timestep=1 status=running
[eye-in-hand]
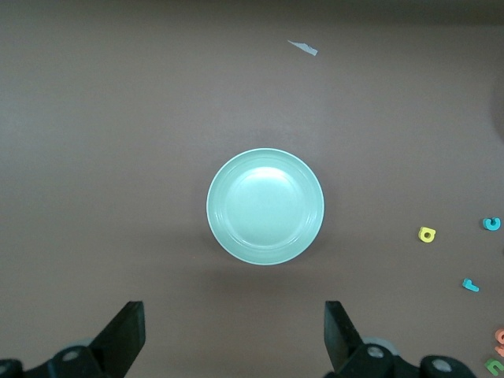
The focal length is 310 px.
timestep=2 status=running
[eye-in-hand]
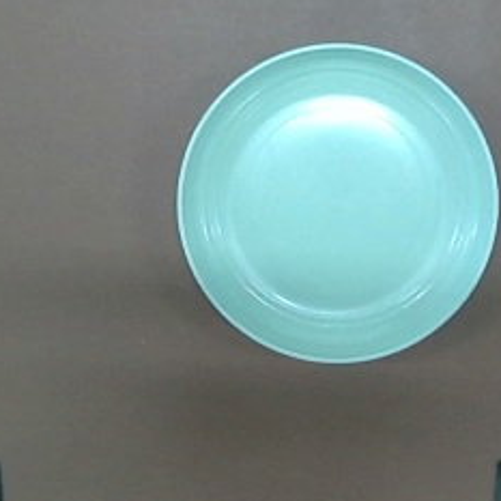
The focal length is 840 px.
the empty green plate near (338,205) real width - 199 mm
